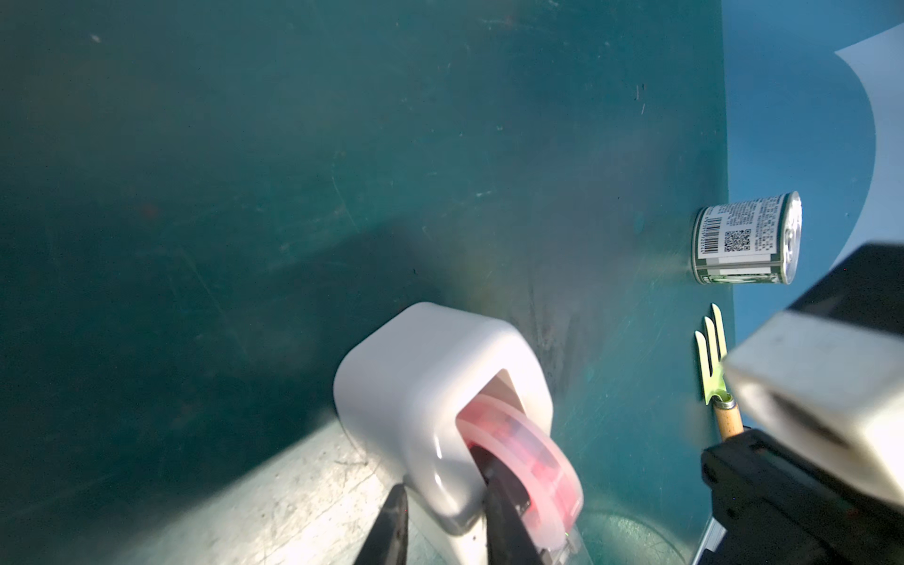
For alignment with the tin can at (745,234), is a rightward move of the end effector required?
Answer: Yes
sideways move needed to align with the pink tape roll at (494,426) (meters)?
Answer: Should be 0.014 m right.
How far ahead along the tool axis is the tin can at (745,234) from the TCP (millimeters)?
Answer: About 206 mm.
